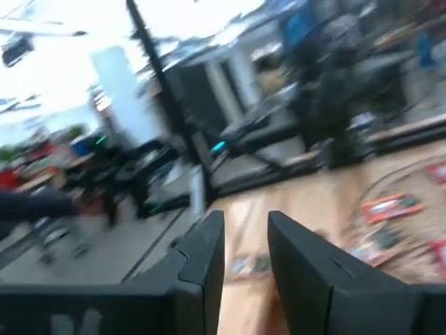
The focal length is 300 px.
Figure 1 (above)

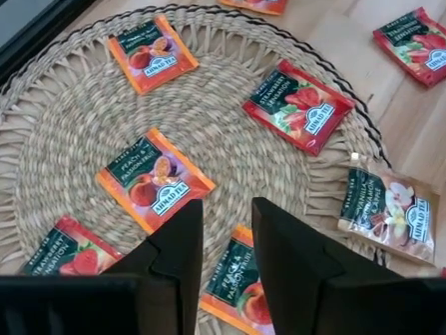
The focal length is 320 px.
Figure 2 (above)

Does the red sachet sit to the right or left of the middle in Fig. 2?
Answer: right
